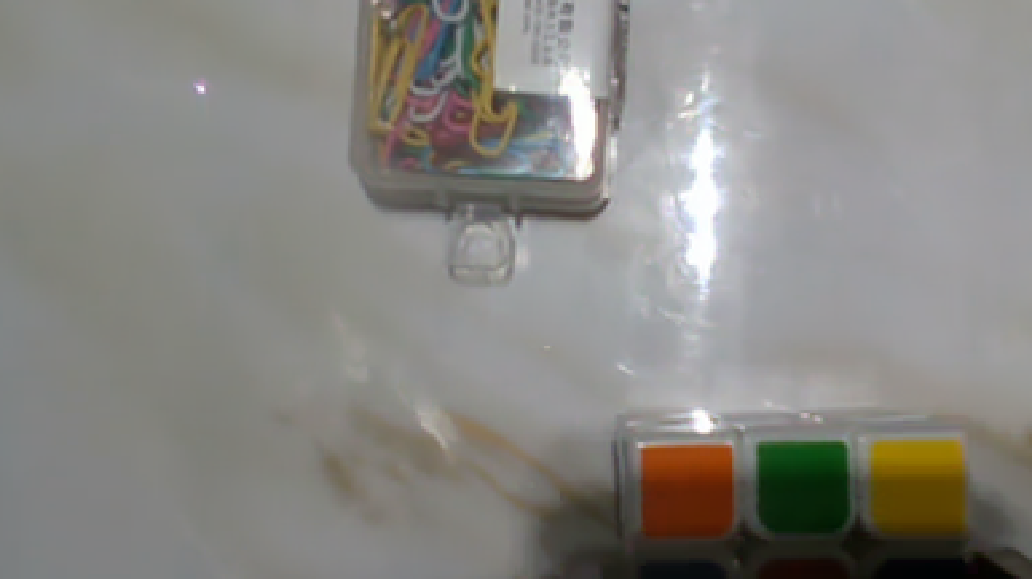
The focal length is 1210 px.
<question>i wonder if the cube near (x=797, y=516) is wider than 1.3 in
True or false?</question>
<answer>False.</answer>
